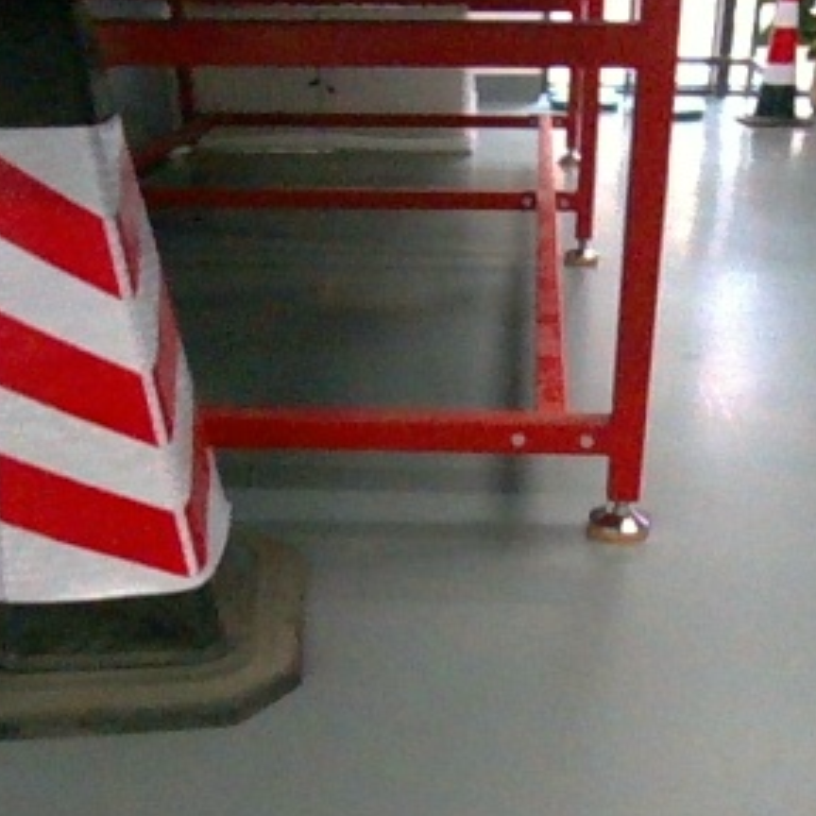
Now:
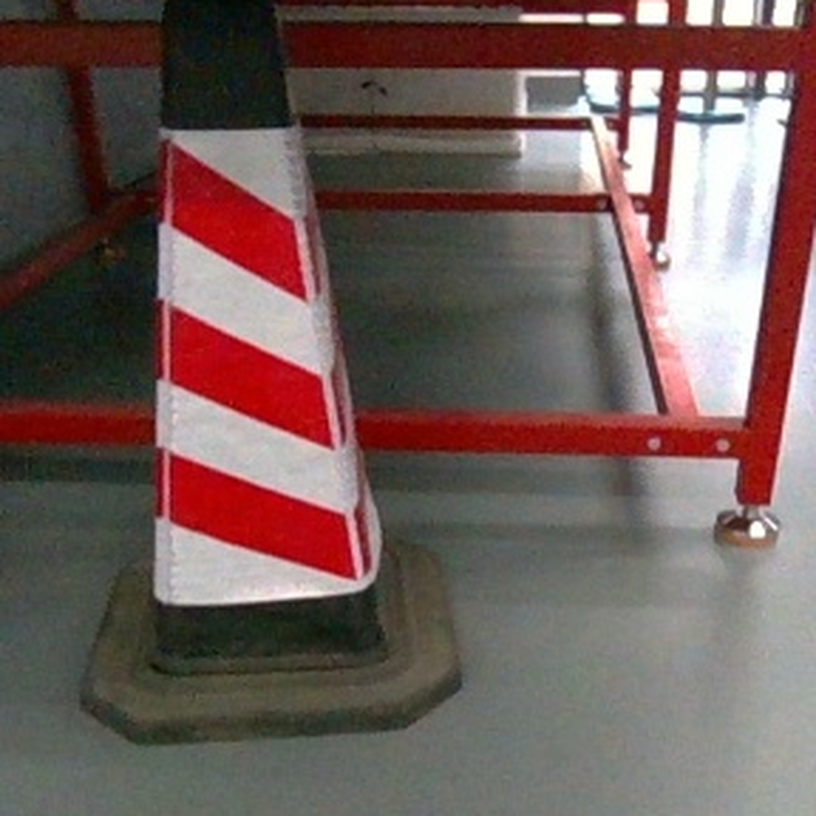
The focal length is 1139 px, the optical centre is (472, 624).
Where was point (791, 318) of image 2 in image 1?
[647, 315]
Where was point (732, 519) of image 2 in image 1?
[603, 516]
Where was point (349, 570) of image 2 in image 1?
[182, 568]
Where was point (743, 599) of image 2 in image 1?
[606, 595]
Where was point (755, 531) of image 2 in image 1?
[626, 527]
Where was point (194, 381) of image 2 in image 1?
[13, 379]
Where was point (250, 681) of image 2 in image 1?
[85, 678]
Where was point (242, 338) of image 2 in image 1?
[59, 335]
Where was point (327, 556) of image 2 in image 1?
[158, 553]
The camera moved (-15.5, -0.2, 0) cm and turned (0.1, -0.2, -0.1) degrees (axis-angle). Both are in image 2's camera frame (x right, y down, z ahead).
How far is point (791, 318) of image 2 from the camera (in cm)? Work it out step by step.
Match in image 1: (647, 315)
Lens distortion: small
With the camera's turn undone = (647, 315) rotated by (-0.1, 0.2, 0.1) degrees = (652, 317)
Parallax in x = 652 - 791 = -139 px
Pixels from centre = 652 - 472 = 180 px
Depth = (focal length * move right - pixels from centre * move ahead) / parallax = (1139 * (-15.5) - 180 * 0) / (-139) = (-17654.5 - 0) / (-139) = -17654.5 / (-139) = 127.0 cm
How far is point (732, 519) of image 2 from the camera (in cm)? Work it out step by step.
Match in image 1: (603, 516)
Lens distortion: small
With the camera's turn undone = (603, 516) rotated by (-0.1, 0.2, 0.1) degrees = (607, 518)
Parallax in x = 607 - 732 = -125 px
Pixels from centre = 607 - 472 = 135 px
Depth = (focal length * move right - pixels from centre * move ahead) / parallax = (1139 * (-15.5) - 135 * 0) / (-125) = (-17654.5 - 0) / (-125) = -17654.5 / (-125) = 141.2 cm
